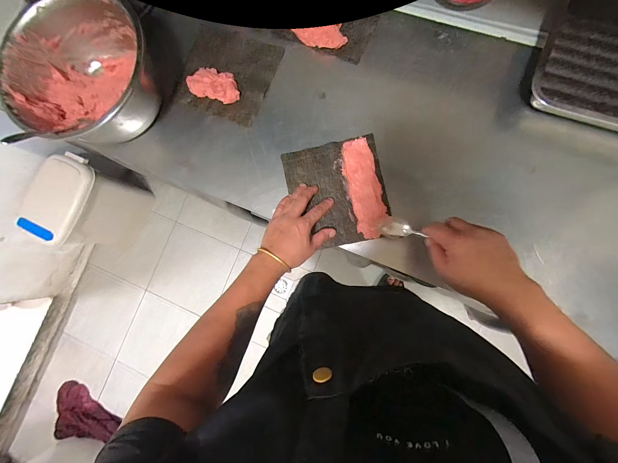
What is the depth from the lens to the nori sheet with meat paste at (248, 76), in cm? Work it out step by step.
Opposite edges: (186, 59), (269, 88)
Actual size across the line of sight ≈ 18.4 cm
Apparent size = √((269 − 186)² + (88 − 59)²) = 88 px
Focal length ≈ 260 px
Depth = focal length × actual size ÷ apparent size = 260 × 18.4 ÷ 88 = 54.4 cm
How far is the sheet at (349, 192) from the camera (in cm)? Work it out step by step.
Opposite edges: (327, 143), (351, 244)
Actual size across the line of sight ≈ 19.8 cm
Apparent size = √((351 − 327)² + (244 − 143)²) = 104 px
Depth = focal length × actual size ÷ apparent size = 260 × 19.8 ÷ 104 = 49.5 cm
